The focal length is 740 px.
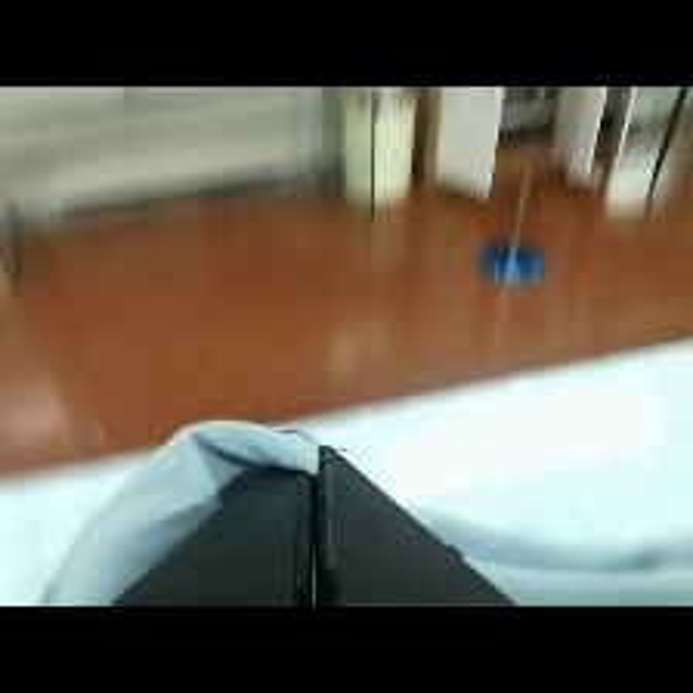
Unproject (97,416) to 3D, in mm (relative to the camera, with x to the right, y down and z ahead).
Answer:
(-291, 75, 961)

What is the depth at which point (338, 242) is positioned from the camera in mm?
1285

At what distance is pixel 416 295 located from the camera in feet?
3.82

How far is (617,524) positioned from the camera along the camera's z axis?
828 mm

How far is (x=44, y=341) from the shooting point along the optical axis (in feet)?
3.54

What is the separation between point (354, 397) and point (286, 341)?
0.499ft

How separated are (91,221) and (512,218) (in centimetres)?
75.9

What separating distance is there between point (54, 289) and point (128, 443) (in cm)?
38.2

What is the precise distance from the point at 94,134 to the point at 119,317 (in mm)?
425

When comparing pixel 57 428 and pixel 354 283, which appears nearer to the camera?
pixel 57 428

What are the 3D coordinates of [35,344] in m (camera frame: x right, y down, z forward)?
(-0.415, -0.019, 1.074)

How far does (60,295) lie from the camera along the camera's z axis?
116.5cm

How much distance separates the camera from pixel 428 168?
149.8cm

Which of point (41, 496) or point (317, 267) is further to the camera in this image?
point (317, 267)

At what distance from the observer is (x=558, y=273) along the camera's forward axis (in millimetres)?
1211

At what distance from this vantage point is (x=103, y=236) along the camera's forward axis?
129.8 cm

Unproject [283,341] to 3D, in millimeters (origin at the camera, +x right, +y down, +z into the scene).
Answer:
(-57, -24, 1080)

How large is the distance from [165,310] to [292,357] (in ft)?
0.74

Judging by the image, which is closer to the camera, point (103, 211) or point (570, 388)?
point (570, 388)

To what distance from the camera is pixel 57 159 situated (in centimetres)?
134.4

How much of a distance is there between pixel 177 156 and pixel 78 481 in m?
0.75
